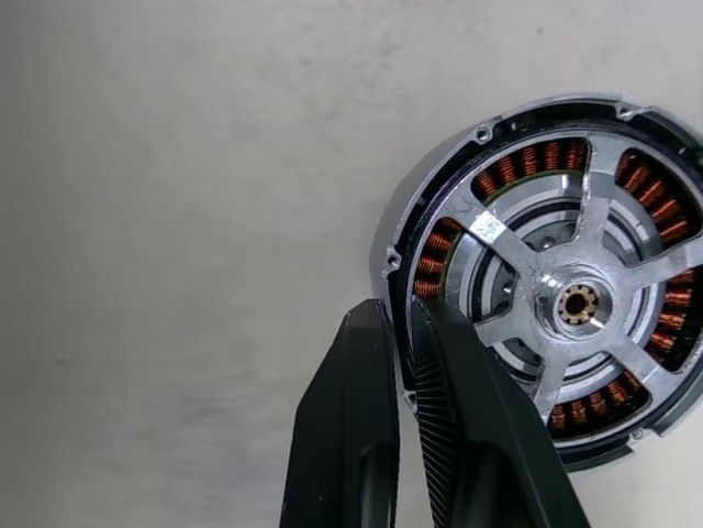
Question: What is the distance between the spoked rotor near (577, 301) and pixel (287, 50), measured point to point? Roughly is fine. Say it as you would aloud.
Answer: Four inches

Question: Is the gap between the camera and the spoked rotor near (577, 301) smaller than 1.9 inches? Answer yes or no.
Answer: No

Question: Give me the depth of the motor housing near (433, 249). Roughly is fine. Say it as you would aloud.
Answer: Four inches

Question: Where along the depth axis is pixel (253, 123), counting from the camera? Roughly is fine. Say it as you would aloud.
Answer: Four inches

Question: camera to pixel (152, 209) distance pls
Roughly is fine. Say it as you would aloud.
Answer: Four inches

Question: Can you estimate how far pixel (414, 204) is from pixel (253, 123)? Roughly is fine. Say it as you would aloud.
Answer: Two inches

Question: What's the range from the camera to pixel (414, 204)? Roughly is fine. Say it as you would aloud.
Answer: Four inches

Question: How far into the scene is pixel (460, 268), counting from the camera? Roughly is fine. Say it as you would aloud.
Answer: Four inches

